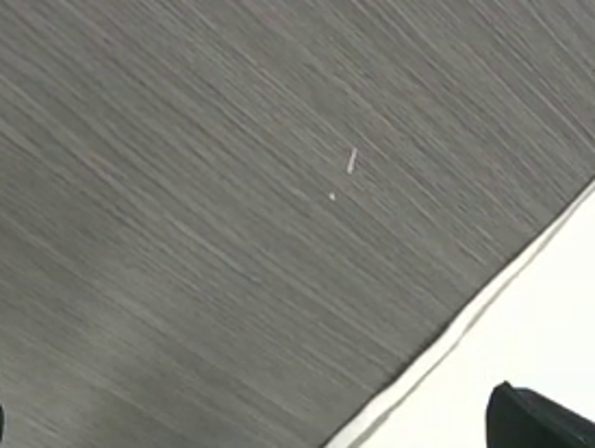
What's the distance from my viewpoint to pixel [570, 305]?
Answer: 41.9 centimeters
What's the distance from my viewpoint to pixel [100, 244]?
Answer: 31.0 centimeters
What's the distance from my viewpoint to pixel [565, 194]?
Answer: 41.9 centimeters
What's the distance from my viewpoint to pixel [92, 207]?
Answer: 30.9 centimeters
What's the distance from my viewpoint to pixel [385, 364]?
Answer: 37.0 centimeters
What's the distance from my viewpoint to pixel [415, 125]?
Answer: 37.6 centimeters
